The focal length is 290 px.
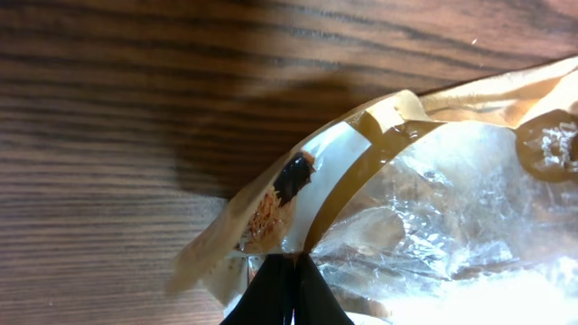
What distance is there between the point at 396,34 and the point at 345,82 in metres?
0.017

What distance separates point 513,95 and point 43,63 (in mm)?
129

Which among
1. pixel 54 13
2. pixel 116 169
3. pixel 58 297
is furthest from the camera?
pixel 58 297

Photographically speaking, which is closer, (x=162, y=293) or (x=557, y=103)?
(x=557, y=103)

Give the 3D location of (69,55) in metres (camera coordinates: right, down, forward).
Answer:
(-0.051, -0.025, 0.067)

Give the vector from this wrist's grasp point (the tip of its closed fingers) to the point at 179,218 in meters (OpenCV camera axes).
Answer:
(-0.036, -0.015, 0.003)

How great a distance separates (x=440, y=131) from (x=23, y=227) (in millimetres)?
132

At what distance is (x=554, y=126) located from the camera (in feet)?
0.316

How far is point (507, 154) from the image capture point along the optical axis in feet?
0.316

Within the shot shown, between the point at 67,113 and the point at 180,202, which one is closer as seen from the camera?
the point at 67,113

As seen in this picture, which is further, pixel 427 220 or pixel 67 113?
pixel 427 220

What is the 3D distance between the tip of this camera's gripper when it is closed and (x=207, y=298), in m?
0.052

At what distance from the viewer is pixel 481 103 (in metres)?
0.090

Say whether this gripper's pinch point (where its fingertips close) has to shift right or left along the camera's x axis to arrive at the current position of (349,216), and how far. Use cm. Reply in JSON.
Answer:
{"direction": "right", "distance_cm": 2.0}

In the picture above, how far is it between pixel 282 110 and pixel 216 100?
1.8 centimetres

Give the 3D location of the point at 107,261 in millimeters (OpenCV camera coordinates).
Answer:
(-66, 35, 104)

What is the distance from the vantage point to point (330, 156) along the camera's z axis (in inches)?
3.39

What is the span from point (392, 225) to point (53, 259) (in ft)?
0.384

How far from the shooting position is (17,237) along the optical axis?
93mm

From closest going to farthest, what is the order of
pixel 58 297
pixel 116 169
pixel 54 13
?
pixel 54 13
pixel 116 169
pixel 58 297

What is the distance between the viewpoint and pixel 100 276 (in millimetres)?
108

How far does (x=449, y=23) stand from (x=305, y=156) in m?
0.051

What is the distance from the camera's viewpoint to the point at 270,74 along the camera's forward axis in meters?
0.076

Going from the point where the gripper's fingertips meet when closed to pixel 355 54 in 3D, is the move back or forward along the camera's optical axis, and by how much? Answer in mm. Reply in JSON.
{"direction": "back", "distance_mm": 19}

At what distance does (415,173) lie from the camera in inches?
3.67

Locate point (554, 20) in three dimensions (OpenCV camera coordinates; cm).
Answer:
(7.2, -3.9, 8.0)

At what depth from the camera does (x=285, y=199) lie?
3.34 inches
